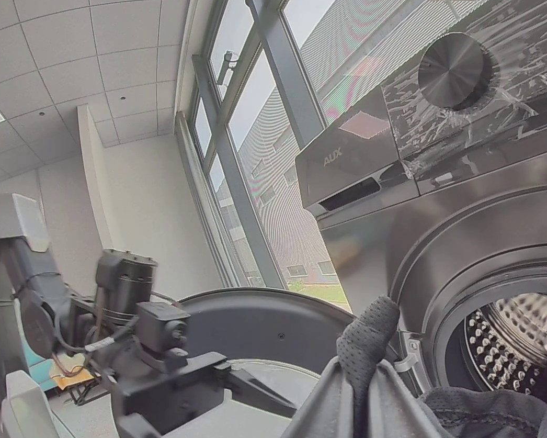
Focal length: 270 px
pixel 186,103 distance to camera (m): 3.68
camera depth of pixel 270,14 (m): 1.43
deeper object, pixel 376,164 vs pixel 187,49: pixel 187,49
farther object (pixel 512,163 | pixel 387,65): pixel 387,65
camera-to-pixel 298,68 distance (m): 1.39
